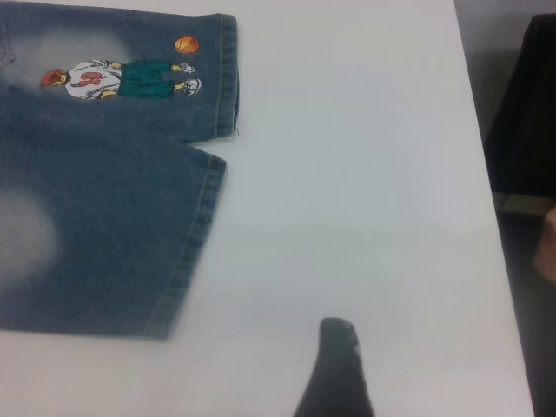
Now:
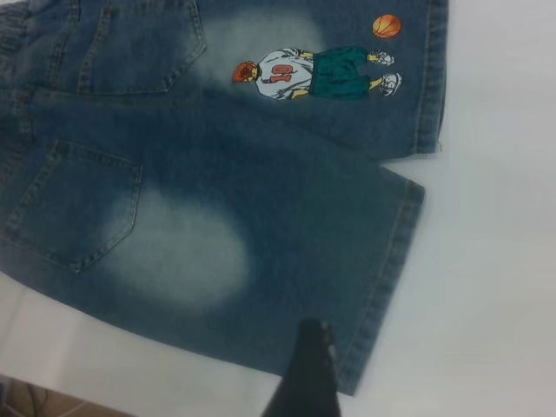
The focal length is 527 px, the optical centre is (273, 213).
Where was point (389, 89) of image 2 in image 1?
[191, 90]
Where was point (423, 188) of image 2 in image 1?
[225, 160]
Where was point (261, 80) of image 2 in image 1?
[70, 84]
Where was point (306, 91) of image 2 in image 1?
[115, 92]
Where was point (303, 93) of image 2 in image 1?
[112, 93]
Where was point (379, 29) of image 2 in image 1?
[180, 47]
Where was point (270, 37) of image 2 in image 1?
[79, 51]
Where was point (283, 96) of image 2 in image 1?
[92, 97]
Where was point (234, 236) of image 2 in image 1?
[41, 214]
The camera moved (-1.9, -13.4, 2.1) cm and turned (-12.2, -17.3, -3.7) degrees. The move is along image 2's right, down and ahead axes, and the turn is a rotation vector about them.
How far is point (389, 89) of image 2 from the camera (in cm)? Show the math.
In image 1: (191, 90)
Lens distortion: small
With the camera's turn undone = (191, 90) rotated by (12.2, 17.3, 3.7) degrees = (364, -38)
Parallax in y = -38 − 89 = -127 px
Pixels from centre = -38 − 213 = -251 px
Depth = (focal length × move down − pixels from centre × move ahead) ÷ parallax = (527 × (-13.4) − (-251) × 2.1) ÷ (-127) = (-7061.8 − (-527.1)) ÷ (-127) = -6534.7 ÷ (-127) = 51.5 cm
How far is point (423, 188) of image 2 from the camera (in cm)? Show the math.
In image 1: (225, 160)
Lens distortion: small
With the camera's turn undone = (225, 160) rotated by (12.2, 17.3, 3.7) degrees = (396, 41)
Parallax in y = 41 − 188 = -147 px
Pixels from centre = 41 − 213 = -172 px
Depth = (focal length × move down − pixels from centre × move ahead) ÷ parallax = (527 × (-13.4) − (-172) × 2.1) ÷ (-147) = (-7061.8 − (-361.2)) ÷ (-147) = -6700.6 ÷ (-147) = 45.6 cm
